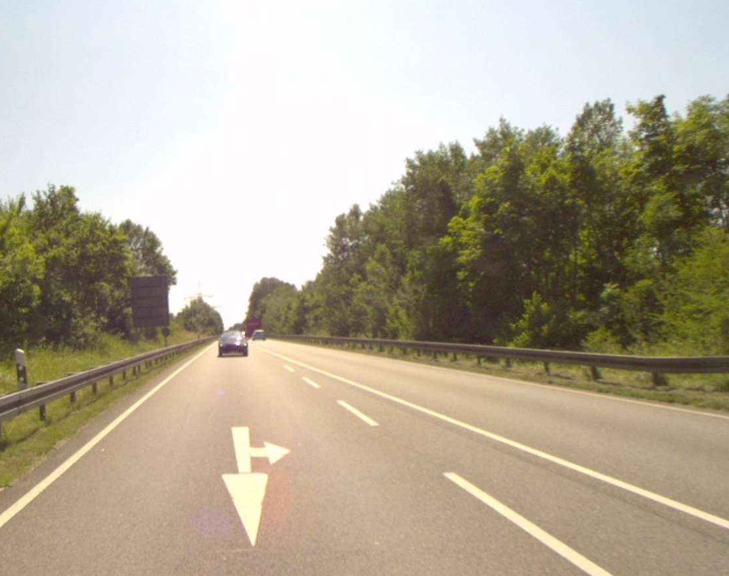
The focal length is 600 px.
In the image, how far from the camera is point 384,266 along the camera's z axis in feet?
159

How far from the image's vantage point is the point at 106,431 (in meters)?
9.04

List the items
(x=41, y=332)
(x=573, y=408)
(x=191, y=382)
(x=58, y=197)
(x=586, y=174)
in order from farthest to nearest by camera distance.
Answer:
(x=586, y=174) > (x=58, y=197) > (x=41, y=332) > (x=191, y=382) > (x=573, y=408)

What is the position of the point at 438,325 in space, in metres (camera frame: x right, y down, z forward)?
(3.70, 2.16, 34.84)

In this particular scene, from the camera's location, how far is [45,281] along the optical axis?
24008 millimetres

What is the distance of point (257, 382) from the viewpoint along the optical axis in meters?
17.5

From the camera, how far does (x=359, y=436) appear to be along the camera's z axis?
9.12 meters

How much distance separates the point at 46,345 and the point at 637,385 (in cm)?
2078

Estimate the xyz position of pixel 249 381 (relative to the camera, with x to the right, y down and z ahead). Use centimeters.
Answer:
(-360, 289, 1813)

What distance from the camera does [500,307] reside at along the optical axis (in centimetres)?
2939

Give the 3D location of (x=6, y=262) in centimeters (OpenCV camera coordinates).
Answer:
(-1262, -96, 1914)

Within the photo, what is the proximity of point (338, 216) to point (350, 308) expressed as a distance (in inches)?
518

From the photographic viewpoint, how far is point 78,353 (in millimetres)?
24604

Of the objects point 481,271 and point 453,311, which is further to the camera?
point 453,311

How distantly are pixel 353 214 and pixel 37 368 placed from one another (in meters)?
46.3

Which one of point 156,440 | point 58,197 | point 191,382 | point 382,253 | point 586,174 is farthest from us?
point 382,253

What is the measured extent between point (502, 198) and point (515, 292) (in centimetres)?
456

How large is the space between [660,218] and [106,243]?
2441 centimetres

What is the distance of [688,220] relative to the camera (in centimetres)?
2509

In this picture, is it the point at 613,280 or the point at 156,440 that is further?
the point at 613,280

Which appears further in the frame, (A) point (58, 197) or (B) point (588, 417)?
(A) point (58, 197)

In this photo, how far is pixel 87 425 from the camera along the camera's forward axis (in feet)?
30.4

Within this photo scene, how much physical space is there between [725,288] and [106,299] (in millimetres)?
34405
